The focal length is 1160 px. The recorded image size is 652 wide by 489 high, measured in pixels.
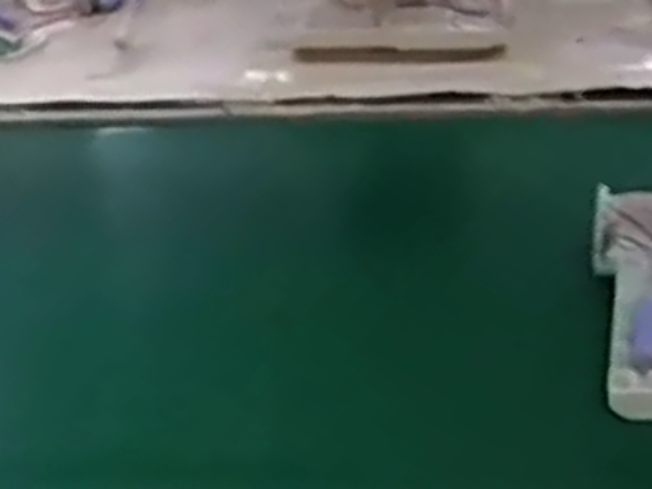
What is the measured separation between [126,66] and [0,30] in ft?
0.52

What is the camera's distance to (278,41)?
1.05 meters

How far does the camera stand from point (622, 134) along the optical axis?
929mm

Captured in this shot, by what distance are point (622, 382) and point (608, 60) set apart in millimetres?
389

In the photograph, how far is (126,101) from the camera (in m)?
1.00

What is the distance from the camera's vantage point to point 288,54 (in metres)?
1.04

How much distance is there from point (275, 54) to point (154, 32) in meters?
0.14

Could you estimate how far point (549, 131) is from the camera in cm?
94.1

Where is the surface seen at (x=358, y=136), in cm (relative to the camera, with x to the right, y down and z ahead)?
(2.8, -9.3, 99.4)

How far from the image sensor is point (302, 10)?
1.03 metres

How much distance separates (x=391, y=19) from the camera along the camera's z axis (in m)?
1.03

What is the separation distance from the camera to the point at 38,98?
103.0 cm

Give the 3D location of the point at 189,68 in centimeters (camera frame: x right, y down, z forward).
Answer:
(-12.3, -15.9, 105.4)

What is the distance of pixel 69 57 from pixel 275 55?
20.2 centimetres

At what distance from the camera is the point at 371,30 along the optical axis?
103.7 cm

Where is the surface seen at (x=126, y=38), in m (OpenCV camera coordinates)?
(-0.189, -0.197, 1.116)
